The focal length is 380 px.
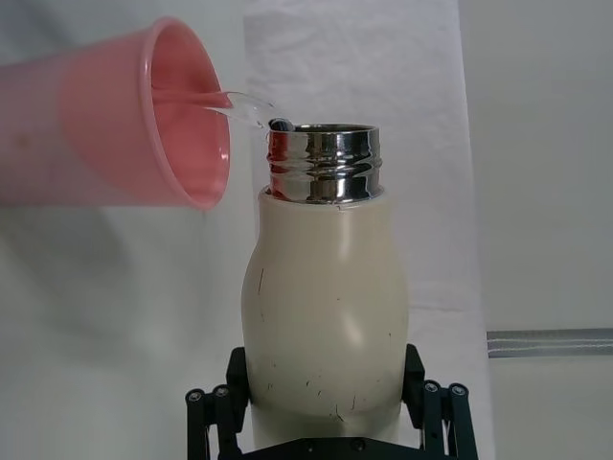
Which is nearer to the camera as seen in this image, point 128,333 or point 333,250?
point 333,250

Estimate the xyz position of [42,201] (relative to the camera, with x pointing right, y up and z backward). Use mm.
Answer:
(-106, 14, -148)

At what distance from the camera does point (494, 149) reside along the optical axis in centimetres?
76.7

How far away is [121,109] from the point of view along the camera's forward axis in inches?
4.34

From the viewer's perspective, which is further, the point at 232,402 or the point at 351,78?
the point at 351,78

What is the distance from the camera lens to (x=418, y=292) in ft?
1.75

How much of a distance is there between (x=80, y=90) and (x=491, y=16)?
0.90 metres

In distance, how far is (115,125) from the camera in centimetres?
11.2

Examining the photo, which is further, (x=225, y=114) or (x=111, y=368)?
(x=111, y=368)

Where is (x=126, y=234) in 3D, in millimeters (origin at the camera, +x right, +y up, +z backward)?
(-112, 1, -230)

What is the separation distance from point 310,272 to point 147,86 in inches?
3.02

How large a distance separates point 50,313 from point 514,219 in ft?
2.60

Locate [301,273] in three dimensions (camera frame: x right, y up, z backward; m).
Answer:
(-0.003, -0.013, -0.132)

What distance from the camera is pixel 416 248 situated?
0.54 m

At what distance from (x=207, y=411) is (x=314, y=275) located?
71mm

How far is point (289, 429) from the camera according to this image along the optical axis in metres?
0.15

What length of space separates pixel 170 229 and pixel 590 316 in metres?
0.80

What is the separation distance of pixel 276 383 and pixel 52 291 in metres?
0.11

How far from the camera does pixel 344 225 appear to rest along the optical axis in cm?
12.8

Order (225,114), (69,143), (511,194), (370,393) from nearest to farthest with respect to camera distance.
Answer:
(69,143)
(370,393)
(225,114)
(511,194)

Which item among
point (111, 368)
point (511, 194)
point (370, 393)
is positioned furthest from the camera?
point (511, 194)

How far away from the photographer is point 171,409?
0.26 m

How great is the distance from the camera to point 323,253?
0.13m
